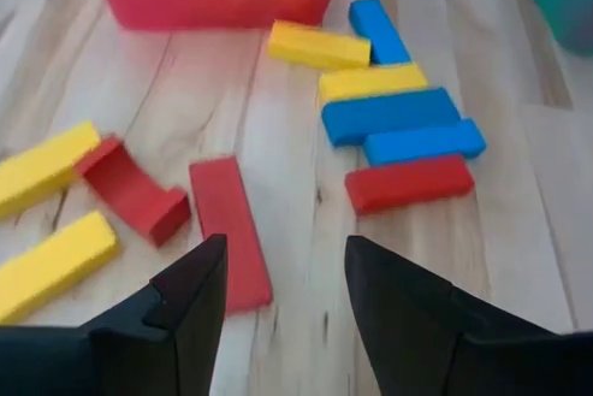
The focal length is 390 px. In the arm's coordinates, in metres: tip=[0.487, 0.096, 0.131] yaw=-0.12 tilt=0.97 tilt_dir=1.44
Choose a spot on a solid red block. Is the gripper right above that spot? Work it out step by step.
Solid red block: at (153, 208)
Where the gripper would land: (267, 346)
Gap right in the picture ≈ -0.060 m
Gap up in the picture ≈ 0.059 m
Picture right, in the arm's axes = (cos(yaw), sin(yaw)) = (cos(-0.12), sin(-0.12)) = (0.993, -0.120)
Picture up, in the arm's axes = (-sin(yaw), cos(yaw)) = (0.120, 0.993)
Move = gap right × picture right + gap up × picture up = -0.060 × (0.993, -0.120) + 0.059 × (0.120, 0.993) = (-0.052, 0.066) m
New position = tip + move = (0.487, 0.096) + (-0.052, 0.066) = (0.435, 0.162) m
Length of the move = √((-0.052)² + 0.066²) = 0.084 m
Lined up (within 0.02 m)? 0.084 ≥ 0.02, so no
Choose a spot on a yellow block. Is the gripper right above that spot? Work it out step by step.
Yellow block: at (41, 273)
Where the gripper would land: (267, 346)
Gap right in the picture ≈ -0.114 m
Gap up in the picture ≈ 0.029 m
Picture right, in the arm's axes = (cos(yaw), sin(yaw)) = (cos(-0.12), sin(-0.12)) = (0.993, -0.120)
Picture up, in the arm's axes = (-sin(yaw), cos(yaw)) = (0.120, 0.993)
Move = gap right × picture right + gap up × picture up = -0.114 × (0.993, -0.120) + 0.029 × (0.120, 0.993) = (-0.110, 0.042) m
New position = tip + move = (0.487, 0.096) + (-0.110, 0.042) = (0.377, 0.138) m
Length of the move = √((-0.110)² + 0.042²) = 0.118 m
Lined up (within 0.02 m)? 0.118 ≥ 0.02, so no
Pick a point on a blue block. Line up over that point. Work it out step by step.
Blue block: at (361, 117)
Where the gripper would land: (267, 346)
Gap right in the picture ≈ 0.065 m
Gap up in the picture ≈ 0.139 m
Picture right, in the arm's axes = (cos(yaw), sin(yaw)) = (cos(-0.12), sin(-0.12)) = (0.993, -0.120)
Picture up, in the arm's axes = (-sin(yaw), cos(yaw)) = (0.120, 0.993)
Move = gap right × picture right + gap up × picture up = 0.065 × (0.993, -0.120) + 0.139 × (0.120, 0.993) = (0.081, 0.130) m
New position = tip + move = (0.487, 0.096) + (0.081, 0.130) = (0.568, 0.226) m
Length of the move = √(0.081² + 0.130²) = 0.153 m
Lined up already (within 0.02 m)? 0.153 ≥ 0.02, so no
